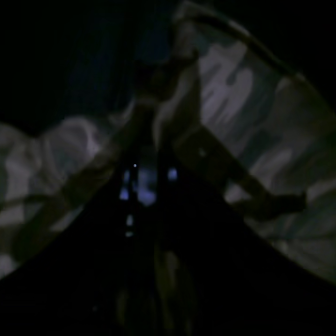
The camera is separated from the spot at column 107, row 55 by 15.8 cm.
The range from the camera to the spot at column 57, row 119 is 14.7 cm.
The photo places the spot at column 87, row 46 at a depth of 15.7 cm.
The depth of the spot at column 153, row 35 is 16.2 cm.
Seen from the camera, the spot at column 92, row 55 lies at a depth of 15.7 cm.
